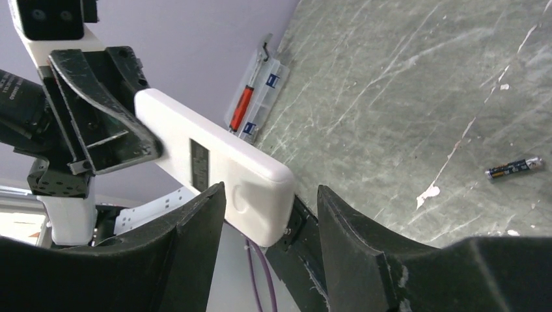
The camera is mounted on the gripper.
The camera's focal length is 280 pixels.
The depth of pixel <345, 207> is 11 cm.
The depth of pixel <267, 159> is 15 cm.
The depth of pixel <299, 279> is 44 cm.
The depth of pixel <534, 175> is 25 cm.
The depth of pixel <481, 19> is 31 cm.
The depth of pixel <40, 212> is 60 cm.
